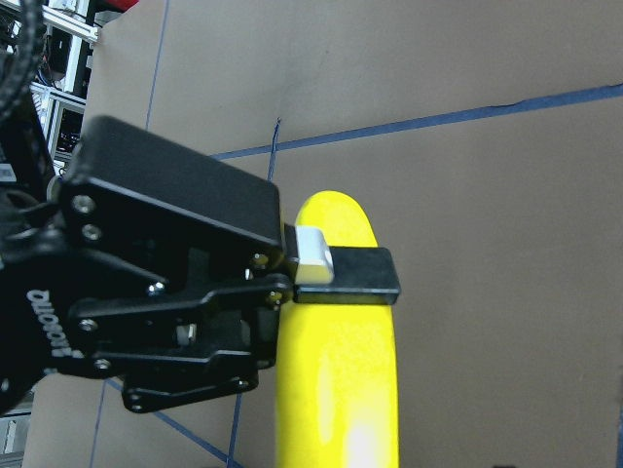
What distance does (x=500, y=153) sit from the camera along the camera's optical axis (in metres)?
0.37

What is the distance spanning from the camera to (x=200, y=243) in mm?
127

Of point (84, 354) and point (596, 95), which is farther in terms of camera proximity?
point (596, 95)

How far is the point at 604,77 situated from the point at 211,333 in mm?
332

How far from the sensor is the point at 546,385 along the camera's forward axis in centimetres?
32.3

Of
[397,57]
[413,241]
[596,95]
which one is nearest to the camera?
[596,95]

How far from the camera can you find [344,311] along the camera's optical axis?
0.520 feet

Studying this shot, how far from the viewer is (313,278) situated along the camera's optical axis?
0.15m

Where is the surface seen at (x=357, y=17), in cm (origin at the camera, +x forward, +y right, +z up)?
(51.5, 5.2, 24.6)

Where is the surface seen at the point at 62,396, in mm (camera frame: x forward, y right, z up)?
(969, -539, -353)

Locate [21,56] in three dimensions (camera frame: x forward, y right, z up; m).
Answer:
(0.122, -0.079, 0.048)

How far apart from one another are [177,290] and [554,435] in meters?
0.30

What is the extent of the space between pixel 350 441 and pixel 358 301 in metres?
0.04

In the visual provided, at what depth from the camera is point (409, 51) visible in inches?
17.93

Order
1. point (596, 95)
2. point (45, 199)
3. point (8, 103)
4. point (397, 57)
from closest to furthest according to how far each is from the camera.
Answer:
point (8, 103) → point (45, 199) → point (596, 95) → point (397, 57)

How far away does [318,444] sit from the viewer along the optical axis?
5.55 inches

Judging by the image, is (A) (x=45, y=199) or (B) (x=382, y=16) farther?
(B) (x=382, y=16)

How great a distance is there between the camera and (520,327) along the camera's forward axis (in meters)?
0.34

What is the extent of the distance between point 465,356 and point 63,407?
92.0cm

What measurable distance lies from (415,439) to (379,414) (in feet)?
0.92

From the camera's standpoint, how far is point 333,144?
20.15 inches

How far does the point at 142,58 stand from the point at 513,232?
2.841ft

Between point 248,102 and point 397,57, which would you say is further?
point 248,102
